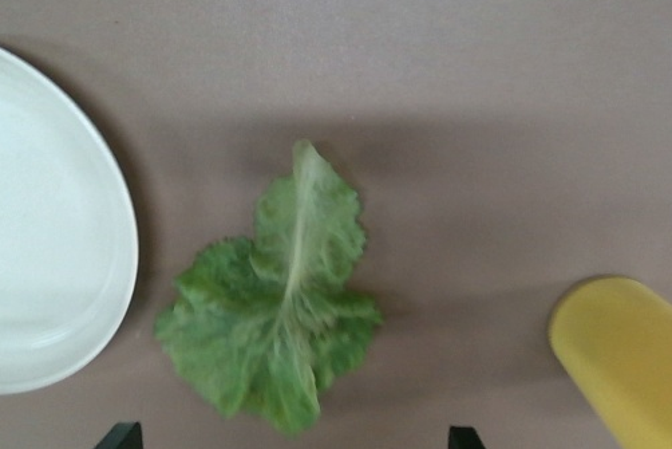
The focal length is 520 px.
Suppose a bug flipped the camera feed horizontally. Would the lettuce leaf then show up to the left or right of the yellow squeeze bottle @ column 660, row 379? right
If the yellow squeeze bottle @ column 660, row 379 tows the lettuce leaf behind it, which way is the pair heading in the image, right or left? right
